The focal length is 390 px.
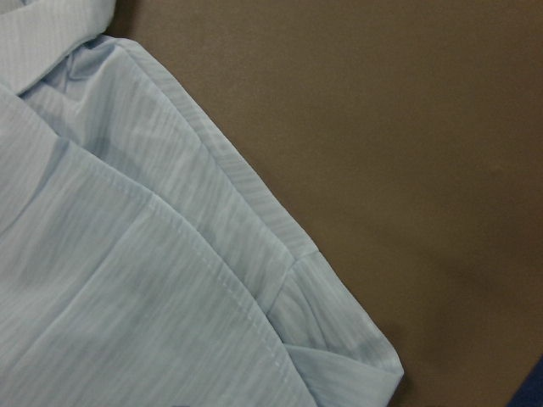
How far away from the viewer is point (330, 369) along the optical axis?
16.0cm

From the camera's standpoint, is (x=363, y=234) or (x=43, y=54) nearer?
(x=363, y=234)

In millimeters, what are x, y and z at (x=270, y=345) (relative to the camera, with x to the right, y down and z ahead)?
(-1, 61, 166)

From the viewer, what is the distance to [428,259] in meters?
0.16

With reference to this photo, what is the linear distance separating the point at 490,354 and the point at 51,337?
191mm

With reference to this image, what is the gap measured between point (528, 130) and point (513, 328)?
0.08m

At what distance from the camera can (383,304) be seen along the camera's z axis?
0.541 ft

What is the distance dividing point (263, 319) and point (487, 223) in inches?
4.00

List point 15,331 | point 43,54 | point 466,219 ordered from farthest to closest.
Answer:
point 43,54 > point 15,331 > point 466,219

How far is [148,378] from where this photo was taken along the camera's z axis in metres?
0.17

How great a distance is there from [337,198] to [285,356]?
7.1 centimetres

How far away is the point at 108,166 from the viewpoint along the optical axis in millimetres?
194

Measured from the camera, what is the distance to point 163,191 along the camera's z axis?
191mm

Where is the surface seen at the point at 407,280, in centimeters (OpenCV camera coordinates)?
(5.7, 3.3, 16.4)

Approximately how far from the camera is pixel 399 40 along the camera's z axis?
180mm

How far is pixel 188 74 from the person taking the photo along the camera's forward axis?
0.20 metres

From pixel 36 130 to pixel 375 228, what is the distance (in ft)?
0.60

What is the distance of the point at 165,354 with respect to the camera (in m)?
0.18

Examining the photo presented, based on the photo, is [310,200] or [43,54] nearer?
[310,200]

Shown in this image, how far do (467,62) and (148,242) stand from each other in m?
0.17

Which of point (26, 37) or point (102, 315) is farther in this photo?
point (26, 37)

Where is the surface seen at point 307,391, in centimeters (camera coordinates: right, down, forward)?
(1.4, 7.7, 15.9)

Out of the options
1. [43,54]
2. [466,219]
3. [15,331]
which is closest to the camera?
[466,219]
